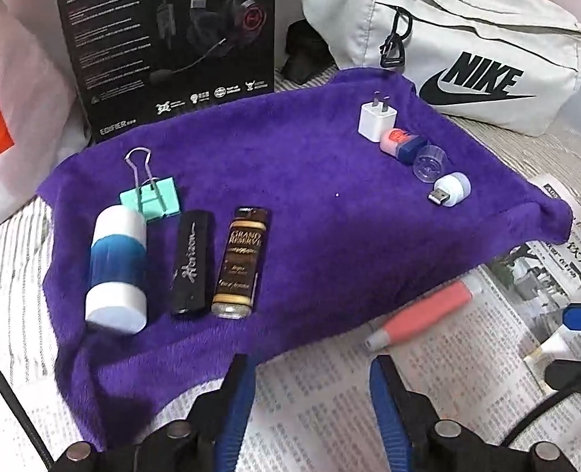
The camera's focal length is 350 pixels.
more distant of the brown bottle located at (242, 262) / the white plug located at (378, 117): The white plug.
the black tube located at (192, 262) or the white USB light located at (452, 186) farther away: The white USB light.
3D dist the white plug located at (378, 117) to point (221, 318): 21.7 cm.
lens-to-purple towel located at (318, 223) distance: 23.5 cm.
